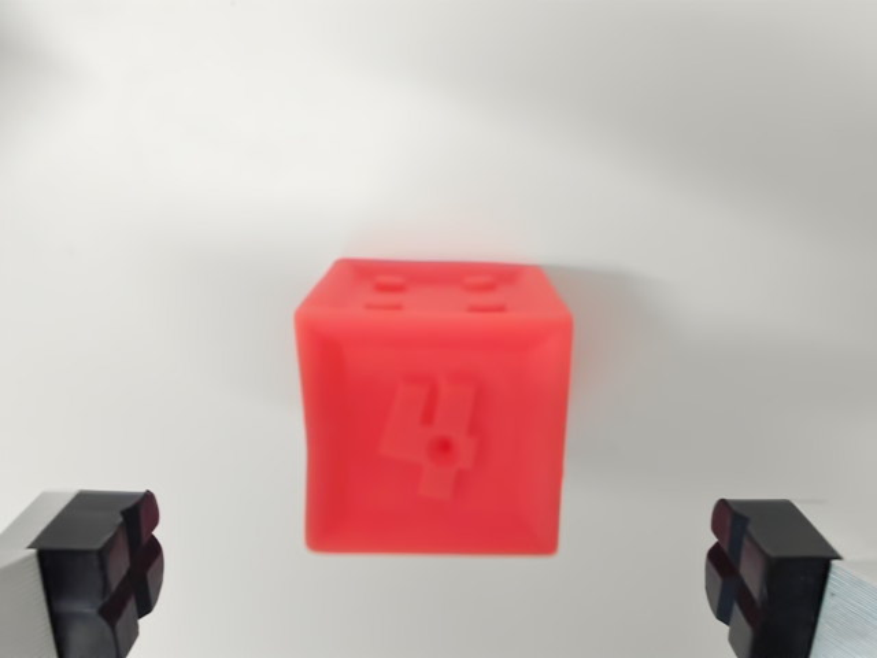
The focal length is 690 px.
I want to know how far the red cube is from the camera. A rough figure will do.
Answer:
The depth is 6 inches.
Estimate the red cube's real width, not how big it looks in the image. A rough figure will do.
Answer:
I'd put it at 2 inches.
